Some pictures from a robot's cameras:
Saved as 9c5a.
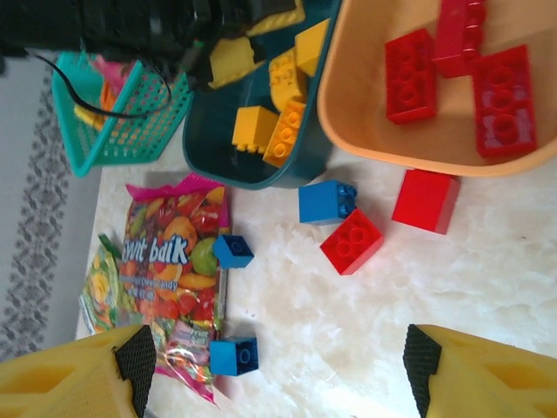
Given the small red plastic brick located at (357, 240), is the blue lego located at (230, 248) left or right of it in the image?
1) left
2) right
1) left
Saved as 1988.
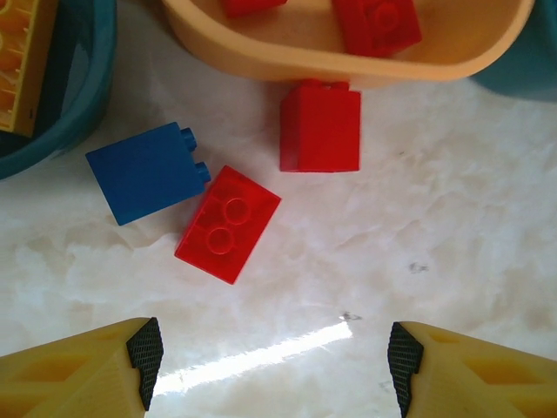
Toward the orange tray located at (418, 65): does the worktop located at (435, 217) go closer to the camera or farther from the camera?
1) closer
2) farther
1) closer
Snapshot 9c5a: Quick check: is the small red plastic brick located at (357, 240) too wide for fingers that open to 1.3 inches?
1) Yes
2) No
1) Yes
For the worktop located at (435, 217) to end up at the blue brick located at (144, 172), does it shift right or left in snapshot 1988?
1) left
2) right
1) left
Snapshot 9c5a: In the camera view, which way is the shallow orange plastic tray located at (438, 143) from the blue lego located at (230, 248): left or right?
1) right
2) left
1) right
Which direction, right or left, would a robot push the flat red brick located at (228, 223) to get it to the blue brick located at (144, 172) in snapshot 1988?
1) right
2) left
2) left
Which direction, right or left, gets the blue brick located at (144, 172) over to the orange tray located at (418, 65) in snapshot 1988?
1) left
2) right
2) right
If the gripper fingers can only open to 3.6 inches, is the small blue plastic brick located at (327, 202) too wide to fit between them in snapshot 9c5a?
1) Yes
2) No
2) No
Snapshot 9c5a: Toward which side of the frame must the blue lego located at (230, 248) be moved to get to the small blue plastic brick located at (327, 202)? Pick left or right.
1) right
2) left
1) right
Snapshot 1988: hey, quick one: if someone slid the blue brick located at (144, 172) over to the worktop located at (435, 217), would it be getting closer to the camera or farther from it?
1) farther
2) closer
1) farther
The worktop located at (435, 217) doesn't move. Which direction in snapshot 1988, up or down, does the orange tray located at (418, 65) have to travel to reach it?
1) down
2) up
1) down
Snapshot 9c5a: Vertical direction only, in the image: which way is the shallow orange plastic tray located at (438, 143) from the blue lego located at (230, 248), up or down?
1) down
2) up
2) up
